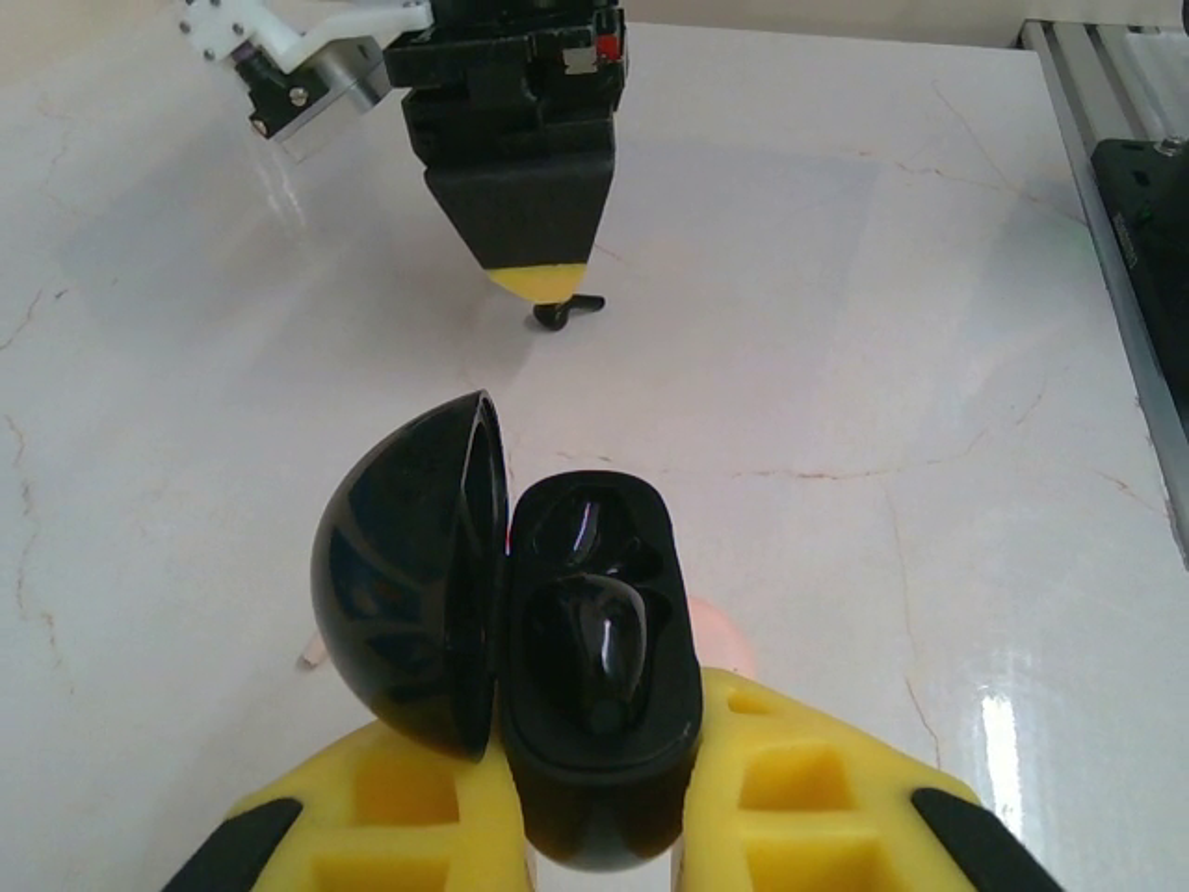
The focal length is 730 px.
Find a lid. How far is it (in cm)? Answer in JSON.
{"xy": [411, 539], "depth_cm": 7.3}
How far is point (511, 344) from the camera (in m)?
0.314
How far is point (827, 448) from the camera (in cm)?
27.1
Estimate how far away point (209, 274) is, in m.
0.354
